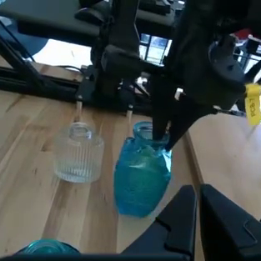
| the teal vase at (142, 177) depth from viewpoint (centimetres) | 32.4 |
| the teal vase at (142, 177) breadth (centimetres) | 6.7 |
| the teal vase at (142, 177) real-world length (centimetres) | 12.7 |
